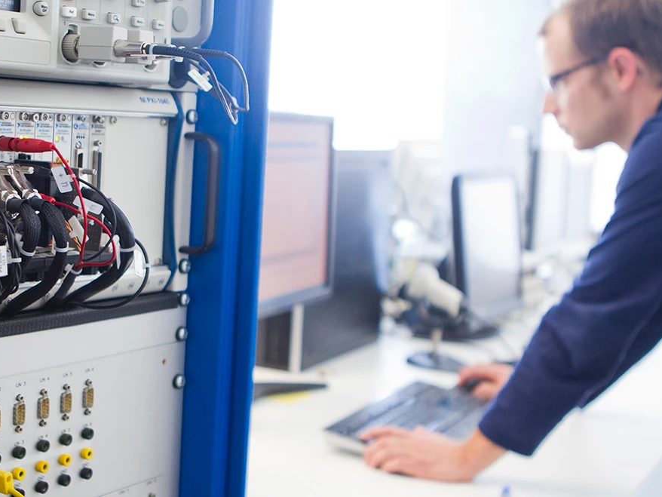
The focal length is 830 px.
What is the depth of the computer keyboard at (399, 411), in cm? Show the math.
Edge pixels: (323, 430), (489, 404)
True span ≈ 30.7 cm
Apparent span = sqrt((489 - 323)^2 + (430 - 404)^2) = 168 px
Depth = focal length * true span / apparent span = 830 * 30.7 / 168 = 151.7 cm
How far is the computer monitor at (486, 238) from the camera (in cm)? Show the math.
Edge pixels: (487, 173), (486, 320)
True span ≈ 36.8 cm
Apparent span = sqrt((487 - 486)^2 + (320 - 173)^2) = 147 px
Depth = focal length * true span / apparent span = 830 * 36.8 / 147 = 207.8 cm
